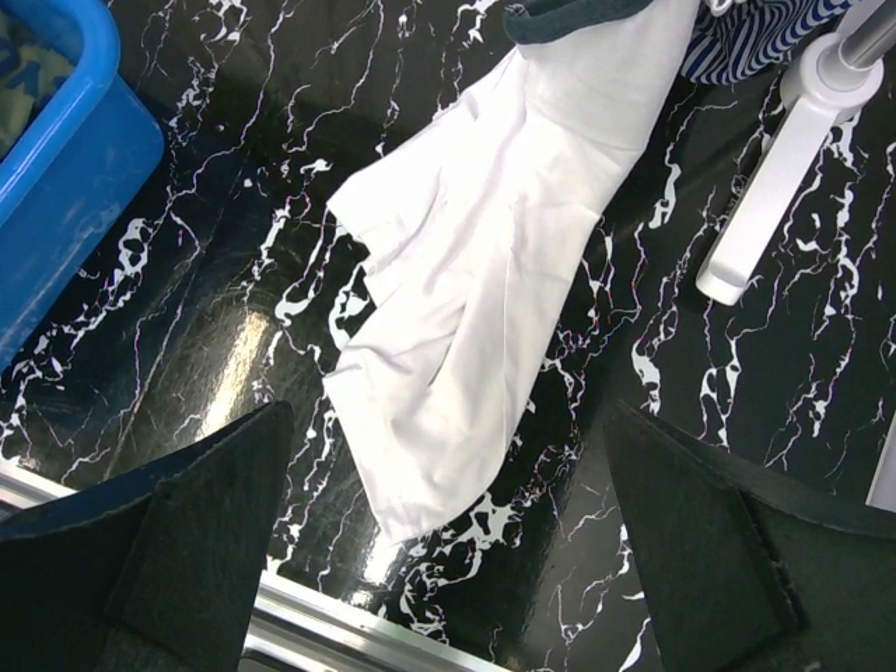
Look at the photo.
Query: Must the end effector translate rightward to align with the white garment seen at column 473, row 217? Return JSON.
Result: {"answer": true}
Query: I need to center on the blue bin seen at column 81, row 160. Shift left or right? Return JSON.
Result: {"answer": "left"}
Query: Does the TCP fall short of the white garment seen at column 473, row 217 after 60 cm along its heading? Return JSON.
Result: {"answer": false}
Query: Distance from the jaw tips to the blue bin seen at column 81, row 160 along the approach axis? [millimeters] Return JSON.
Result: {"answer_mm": 214}
